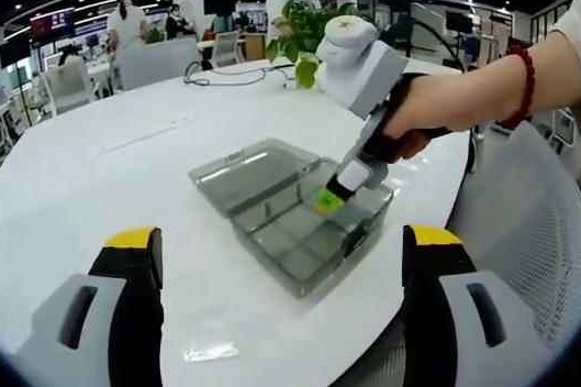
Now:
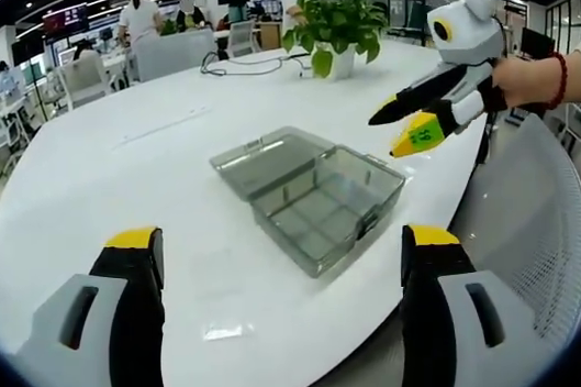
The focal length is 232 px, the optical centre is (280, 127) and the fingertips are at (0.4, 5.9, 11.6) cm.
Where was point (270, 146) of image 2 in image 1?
[252, 159]
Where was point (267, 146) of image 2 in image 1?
[249, 159]
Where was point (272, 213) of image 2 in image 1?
[255, 230]
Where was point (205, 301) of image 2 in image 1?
[188, 322]
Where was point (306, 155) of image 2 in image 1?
[290, 168]
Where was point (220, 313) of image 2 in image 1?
[204, 334]
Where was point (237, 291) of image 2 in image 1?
[220, 312]
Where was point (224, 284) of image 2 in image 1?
[206, 304]
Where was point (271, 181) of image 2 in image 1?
[253, 196]
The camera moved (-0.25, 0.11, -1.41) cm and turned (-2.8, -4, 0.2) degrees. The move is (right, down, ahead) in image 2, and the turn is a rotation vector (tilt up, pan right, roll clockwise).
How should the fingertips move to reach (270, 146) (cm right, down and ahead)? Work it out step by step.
In image 1: (252, 159)
Lens distortion: small
With the camera's turn undone = (252, 159) rotated by (2.8, 4, -0.2) degrees = (269, 147)
Disparity in x = 269 - 270 = -1 px, too small to triangulate
Depth by eye ≈ 37.1 cm
Right of the camera = (x - centre x) · depth / focal length = (270 - 280) · 37.1 / 232 = -1.6 cm
Down from the camera = (y - centre y) · depth / focal length = (146 - 127) · 37.1 / 232 = 3.0 cm
From the fingertips = (right, down, depth) - fingertips = (-1.6, 3.0, 37.1) - (0.4, 5.9, 11.6) = (-2.0, -2.9, 25.5) cm
Is that point where the fingertips would close? no
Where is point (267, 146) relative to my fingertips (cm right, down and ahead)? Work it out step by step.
In image 1: (249, 159)
Lens distortion: small
With the camera's turn undone = (249, 159) rotated by (2.8, 4, -0.2) degrees = (266, 147)
Disparity in x = 266 - 267 = -1 px, too small to triangulate
Depth by eye ≈ 37.1 cm
Right of the camera = (x - centre x) · depth / focal length = (267 - 280) · 37.1 / 232 = -2.1 cm
Down from the camera = (y - centre y) · depth / focal length = (146 - 127) · 37.1 / 232 = 3.0 cm
From the fingertips = (right, down, depth) - fingertips = (-2.1, 3.0, 37.1) - (0.4, 5.9, 11.6) = (-2.5, -2.9, 25.5) cm
Is that point where the fingertips would close? no
